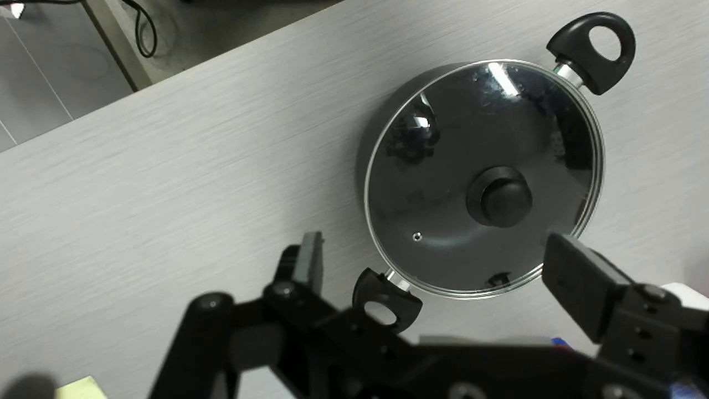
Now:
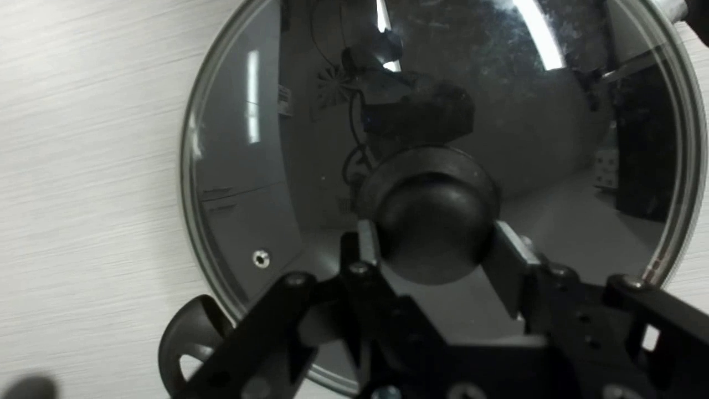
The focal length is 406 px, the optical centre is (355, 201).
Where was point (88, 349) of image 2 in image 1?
hidden
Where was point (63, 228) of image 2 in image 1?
[219, 262]
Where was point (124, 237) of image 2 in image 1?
[263, 257]
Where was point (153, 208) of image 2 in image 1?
[282, 233]
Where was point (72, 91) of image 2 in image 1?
[220, 169]
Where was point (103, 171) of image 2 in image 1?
[245, 217]
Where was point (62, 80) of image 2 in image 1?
[213, 163]
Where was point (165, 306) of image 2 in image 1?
hidden
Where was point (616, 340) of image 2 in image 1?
on the gripper
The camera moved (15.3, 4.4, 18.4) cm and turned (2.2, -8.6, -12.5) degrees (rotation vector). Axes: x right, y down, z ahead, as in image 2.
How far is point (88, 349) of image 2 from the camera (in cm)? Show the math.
In image 1: hidden, so can't triangulate
Depth by eye: about 41.2 cm
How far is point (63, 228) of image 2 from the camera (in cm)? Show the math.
In image 1: (219, 262)
Lens distortion: small
With the camera's turn undone = (219, 262) rotated by (-2.2, 8.6, 12.5) degrees = (272, 252)
Parallax in x = 272 - 63 = 209 px
Pixels from centre = 272 - 355 = -83 px
Depth = (focal length * move right - pixels from centre * move ahead) / parallax = (406 * 15.3 - (-83) * 18.4) / 209 = (6211.8 - (-1527.2)) / 209 = 7739 / 209 = 37.0 cm
